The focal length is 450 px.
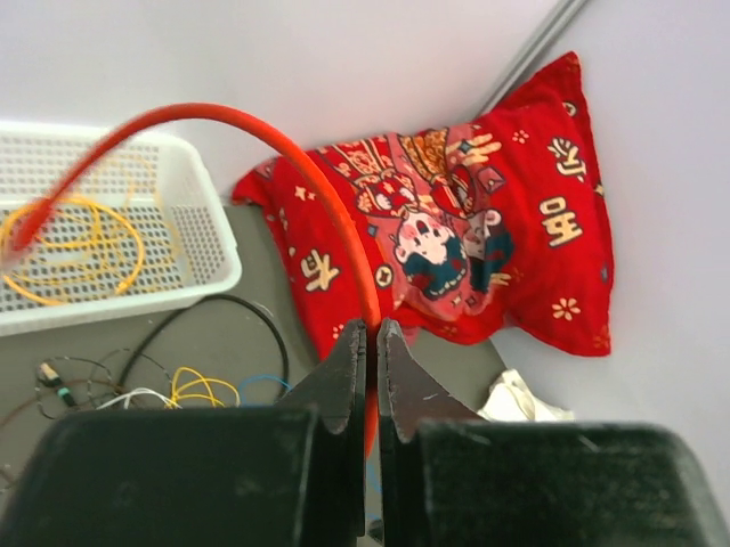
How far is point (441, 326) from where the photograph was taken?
79.9 cm

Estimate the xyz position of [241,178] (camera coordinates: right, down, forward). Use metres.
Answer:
(-0.225, -0.167, 0.774)

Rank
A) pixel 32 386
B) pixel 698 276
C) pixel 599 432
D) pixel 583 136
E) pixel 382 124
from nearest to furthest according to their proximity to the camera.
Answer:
pixel 599 432
pixel 32 386
pixel 698 276
pixel 583 136
pixel 382 124

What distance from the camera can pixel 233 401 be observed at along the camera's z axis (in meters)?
0.575

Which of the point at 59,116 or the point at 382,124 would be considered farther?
the point at 382,124

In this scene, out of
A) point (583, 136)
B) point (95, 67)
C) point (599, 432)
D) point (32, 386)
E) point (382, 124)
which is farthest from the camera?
point (382, 124)

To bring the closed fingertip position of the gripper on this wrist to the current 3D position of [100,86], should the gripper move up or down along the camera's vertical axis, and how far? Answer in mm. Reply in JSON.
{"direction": "up", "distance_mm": 247}

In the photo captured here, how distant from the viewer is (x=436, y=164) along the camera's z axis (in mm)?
788

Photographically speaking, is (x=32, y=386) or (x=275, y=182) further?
(x=275, y=182)

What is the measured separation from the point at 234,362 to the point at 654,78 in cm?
74.8

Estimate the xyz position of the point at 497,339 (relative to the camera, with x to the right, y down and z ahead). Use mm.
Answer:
(270, 138, 945)

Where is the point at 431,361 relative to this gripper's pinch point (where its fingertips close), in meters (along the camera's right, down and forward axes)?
(0.105, 0.134, 0.630)

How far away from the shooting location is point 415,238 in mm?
695

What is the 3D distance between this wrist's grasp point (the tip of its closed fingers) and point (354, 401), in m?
0.067

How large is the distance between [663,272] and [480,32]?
483 millimetres

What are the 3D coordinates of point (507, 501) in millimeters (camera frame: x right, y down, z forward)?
(9, 15, 30)

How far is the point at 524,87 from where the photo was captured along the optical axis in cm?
79.6

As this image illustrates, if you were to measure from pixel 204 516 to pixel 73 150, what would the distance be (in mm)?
687

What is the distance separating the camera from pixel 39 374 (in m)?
0.486

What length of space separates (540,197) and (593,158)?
132 millimetres

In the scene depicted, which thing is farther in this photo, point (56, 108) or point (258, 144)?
point (258, 144)

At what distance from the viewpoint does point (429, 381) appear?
3.66 inches

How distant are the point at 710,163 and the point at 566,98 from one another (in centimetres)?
24.2

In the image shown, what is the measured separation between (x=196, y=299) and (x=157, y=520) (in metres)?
0.614

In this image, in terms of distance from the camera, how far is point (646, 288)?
28.21 inches

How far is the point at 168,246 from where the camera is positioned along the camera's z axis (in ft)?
2.131

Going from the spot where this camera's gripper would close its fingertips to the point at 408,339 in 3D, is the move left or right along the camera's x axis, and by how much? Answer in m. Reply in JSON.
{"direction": "right", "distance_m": 0.064}
